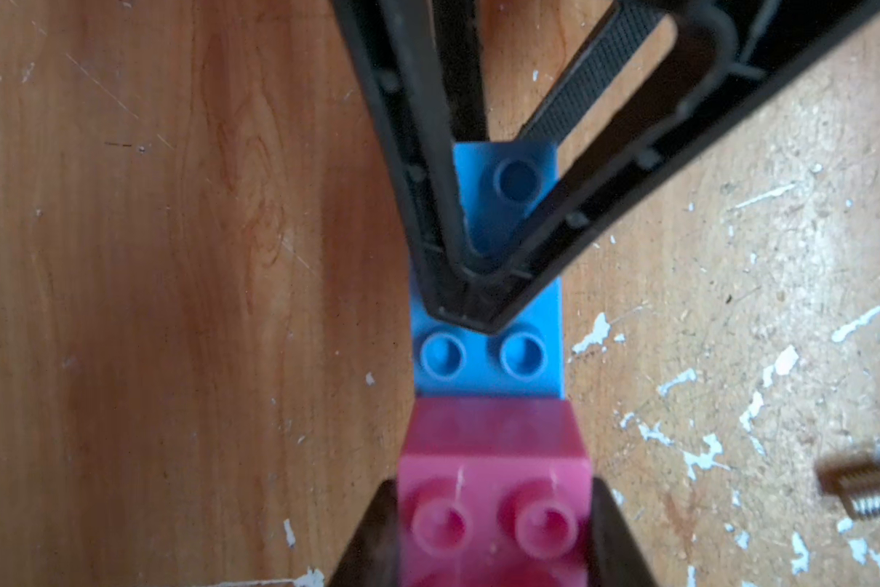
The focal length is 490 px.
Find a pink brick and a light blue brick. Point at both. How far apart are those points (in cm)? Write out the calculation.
Pink brick: at (494, 478), depth ≈ 7.6 cm
Light blue brick: at (465, 363), depth ≈ 9.4 cm
Difference across the image ≈ 1.3 cm
Depth difference = 9.4 − 7.6 = 1.8 cm
Straight-line distance = √(difference across the image² + depth difference²) = √(1.3² + 1.8²) = 2.2 cm
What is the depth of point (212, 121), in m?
0.184
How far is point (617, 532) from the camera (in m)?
0.071
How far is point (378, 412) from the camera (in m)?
0.185
